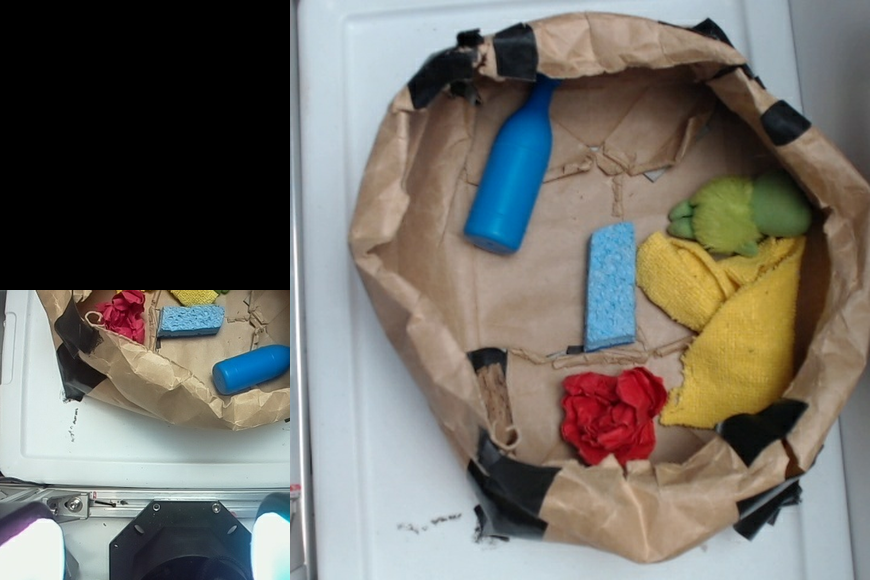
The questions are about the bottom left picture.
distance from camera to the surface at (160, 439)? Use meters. 0.278 meters.
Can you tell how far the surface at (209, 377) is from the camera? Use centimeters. 29.1 centimeters.
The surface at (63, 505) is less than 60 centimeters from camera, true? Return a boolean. True
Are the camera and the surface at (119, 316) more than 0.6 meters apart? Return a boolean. False
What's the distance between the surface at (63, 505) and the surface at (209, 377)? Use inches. 8.5 inches.
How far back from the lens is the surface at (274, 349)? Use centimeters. 26.0 centimeters.
